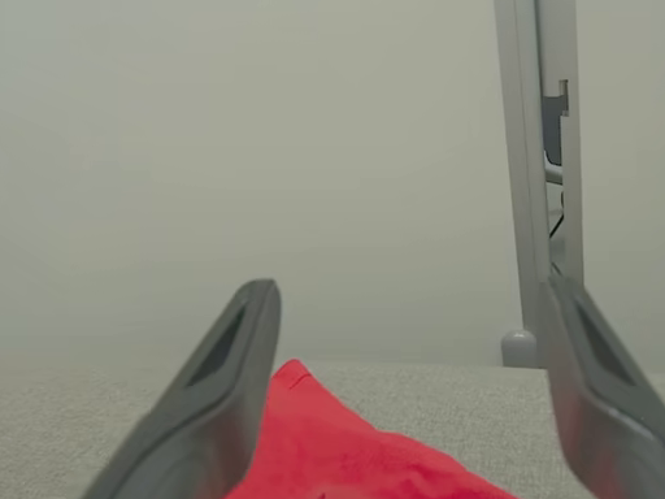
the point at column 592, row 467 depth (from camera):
0.08 m
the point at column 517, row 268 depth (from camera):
0.65 m
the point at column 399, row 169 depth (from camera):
0.66 m
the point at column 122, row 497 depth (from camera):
0.07 m
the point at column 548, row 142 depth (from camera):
0.60 m
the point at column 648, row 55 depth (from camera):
0.54 m
